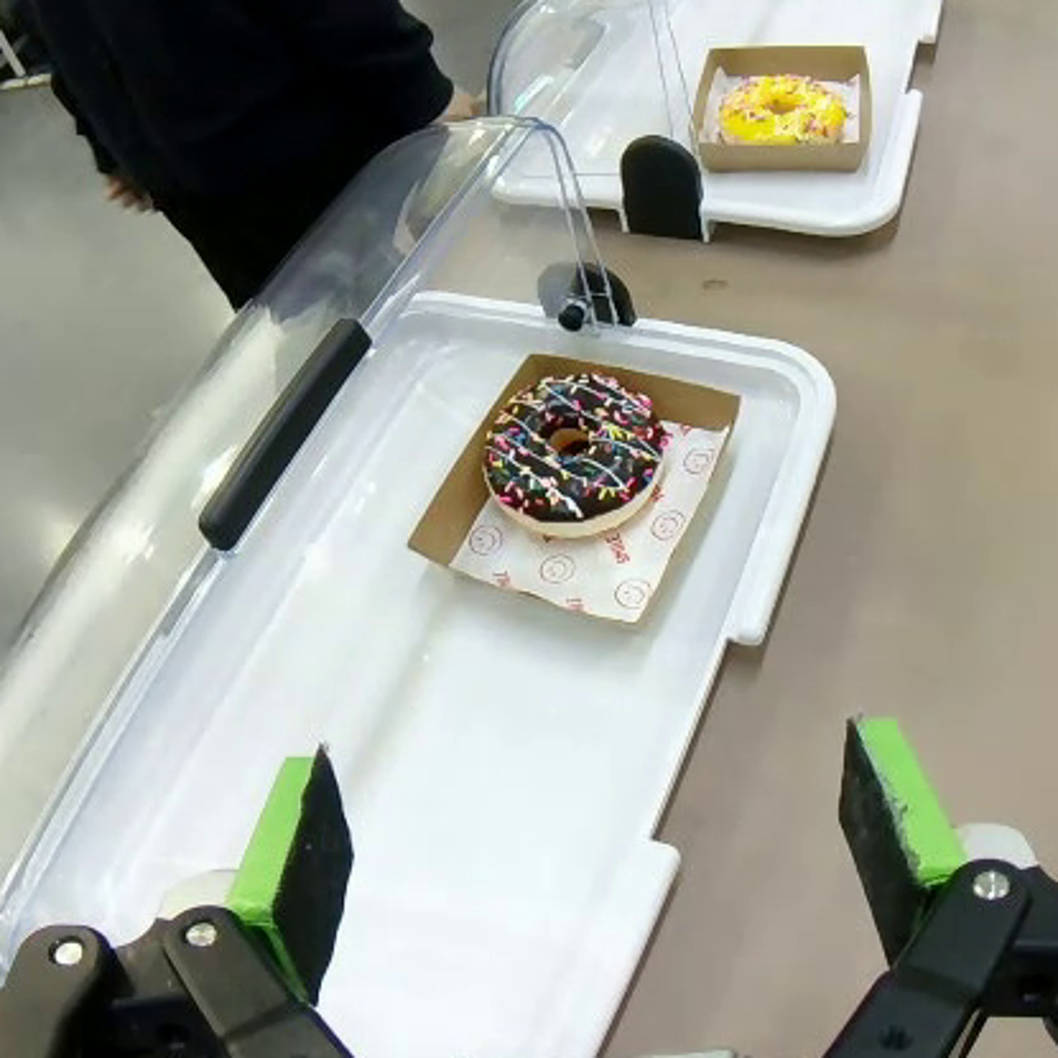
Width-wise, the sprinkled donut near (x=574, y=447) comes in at 0.088 m.
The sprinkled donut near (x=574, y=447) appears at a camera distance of 0.469 m.
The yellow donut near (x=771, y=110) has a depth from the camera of 0.639 m.
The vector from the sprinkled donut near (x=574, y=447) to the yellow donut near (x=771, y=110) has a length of 0.341 m.
